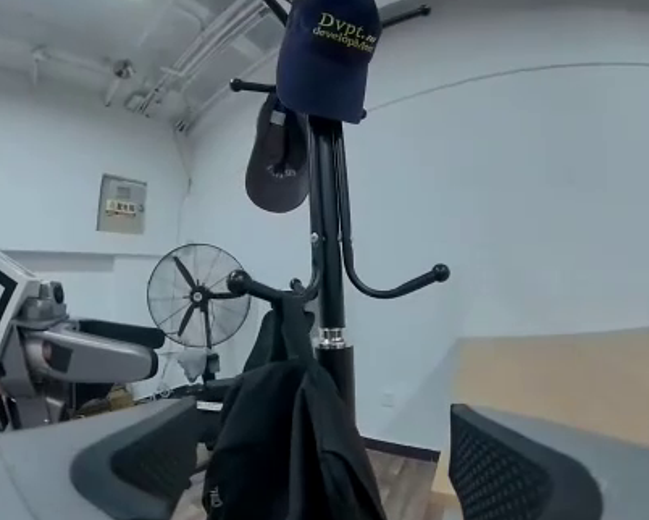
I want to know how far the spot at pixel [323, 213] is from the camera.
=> 28.7 centimeters
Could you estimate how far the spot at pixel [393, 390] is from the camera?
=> 121.8 centimeters
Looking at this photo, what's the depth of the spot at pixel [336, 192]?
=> 29.5 centimeters
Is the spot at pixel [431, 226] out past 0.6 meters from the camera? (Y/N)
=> Y
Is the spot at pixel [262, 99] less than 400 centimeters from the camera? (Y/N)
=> Y
